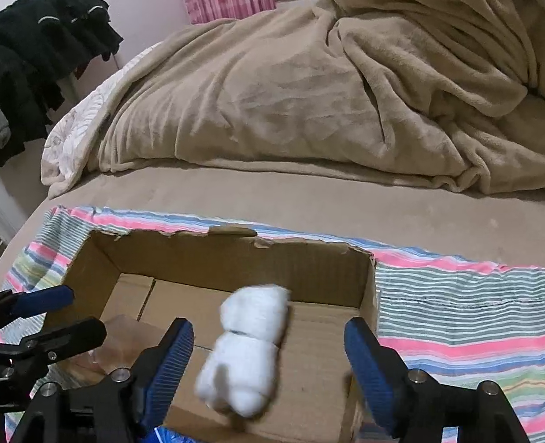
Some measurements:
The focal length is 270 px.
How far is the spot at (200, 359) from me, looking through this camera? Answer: around 18.4 cm
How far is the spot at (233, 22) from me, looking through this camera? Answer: around 51.9 cm
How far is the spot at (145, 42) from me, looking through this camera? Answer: around 169.4 cm
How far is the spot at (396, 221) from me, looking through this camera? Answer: around 29.1 cm
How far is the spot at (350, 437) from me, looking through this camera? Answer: around 8.5 cm
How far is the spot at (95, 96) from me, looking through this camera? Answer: around 54.0 cm
